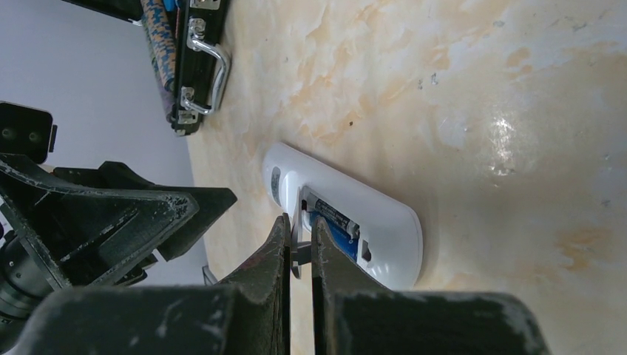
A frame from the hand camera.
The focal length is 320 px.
Which of point (266,60) or point (532,32) is the shorter distance from the camera? Answer in a sentence.
=> In this photo, of point (266,60) and point (532,32), the one closer to the camera is point (532,32).
Find the distance between point (204,181) and the camera. Answer in a sentence.
=> Point (204,181) has a depth from the camera of 51.7 centimeters.
What's the distance to point (456,140) from the camera position? Answer in a sentence.
=> In this image, the depth of point (456,140) is roughly 12.1 centimeters.
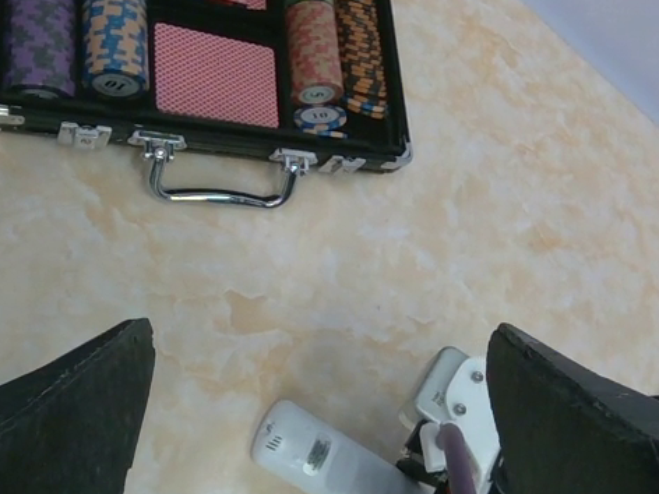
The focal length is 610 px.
Which of point (381,364) or point (528,263) is the shorter distance from the camera? Answer in a sentence.
=> In this photo, of point (381,364) and point (528,263), the one closer to the camera is point (381,364).
Find the distance between point (240,27) and the camera. Answer in a sentence.
=> Point (240,27) has a depth from the camera of 44.4 centimeters.
What's the distance to point (522,158) from the camera position? Answer in a sentence.
=> In this image, the depth of point (522,158) is roughly 59.6 centimeters.
